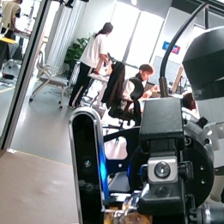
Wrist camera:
The spot at pixel column 195, row 148 vs the spot at pixel column 28, row 53: is the first one farther from the camera?
nope
Of the two, the spot at pixel column 148, row 106 and the spot at pixel column 175, row 166, which one is farther back?
the spot at pixel column 148, row 106
Tell me which of the spot at pixel column 213, row 117 and the spot at pixel column 88, row 169 is more distant from the lens.
the spot at pixel column 213, row 117
Estimate the camera's range to the spot at pixel column 8, row 183. [centimeters] No need to be exact.
about 130 cm
Tell me how far it is between the spot at pixel column 28, row 53 and the spot at pixel column 175, row 166. [centimeters] No need to be exact.
about 134 cm
